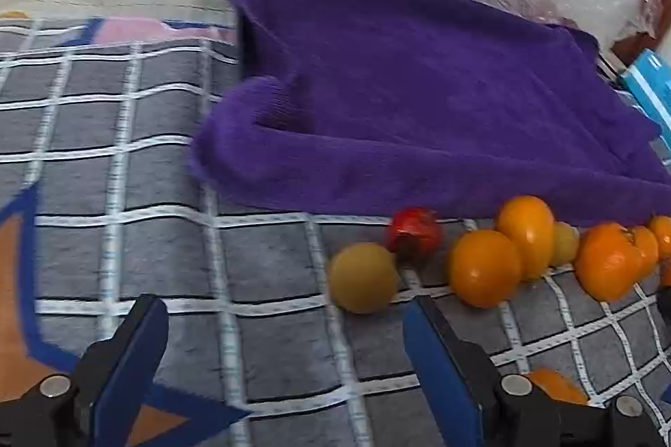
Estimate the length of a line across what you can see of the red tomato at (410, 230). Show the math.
Real span ≈ 2.2 cm
Opposite edges: (402, 210), (422, 257)
Span in the image = sqrt((422 - 402)^2 + (257 - 210)^2) = 51 px
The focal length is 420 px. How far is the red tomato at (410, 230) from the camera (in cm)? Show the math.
Depth = focal length * real span / span in the image = 420 * 2.2 / 51 = 18.1 cm
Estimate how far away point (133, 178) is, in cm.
16.9
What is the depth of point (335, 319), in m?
0.149
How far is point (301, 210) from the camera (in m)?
0.177
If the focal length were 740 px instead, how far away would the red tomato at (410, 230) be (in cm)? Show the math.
Depth = focal length * real span / span in the image = 740 * 2.2 / 51 = 31.9 cm
